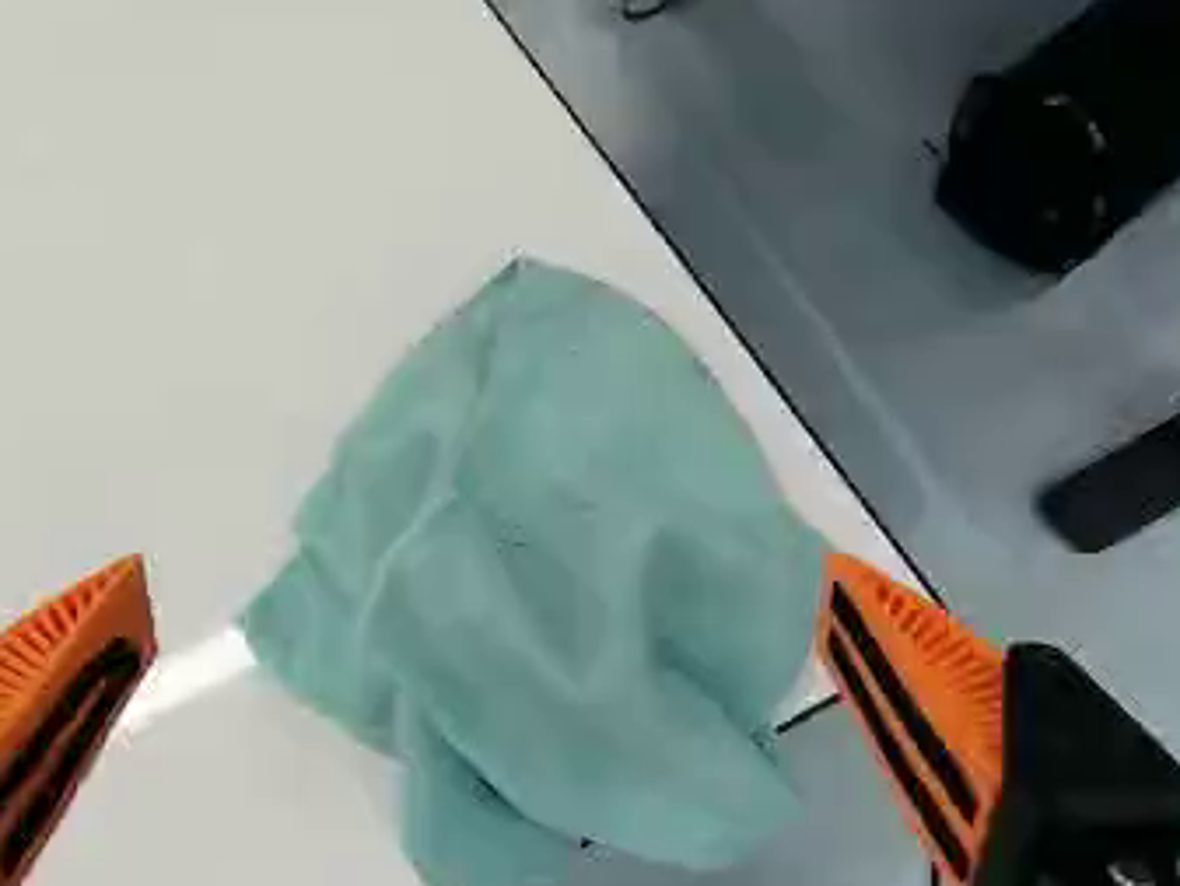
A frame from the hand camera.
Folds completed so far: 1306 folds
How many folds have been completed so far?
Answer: 1306 folds
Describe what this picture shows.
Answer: A crumpled teal cloth lies on a pale surface near its edge, with two orange gripper fingers on either side and dark objects beyond on a grey area.
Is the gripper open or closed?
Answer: It is open
distance camera the towel at x=547, y=562
(in m) No need to be exact. Number only.
Answer: 0.27
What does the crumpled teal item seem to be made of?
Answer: Soft fabric
Would the towel at x=547, y=562 go between two walls 0.1m apart? Return a boolean.
Answer: false
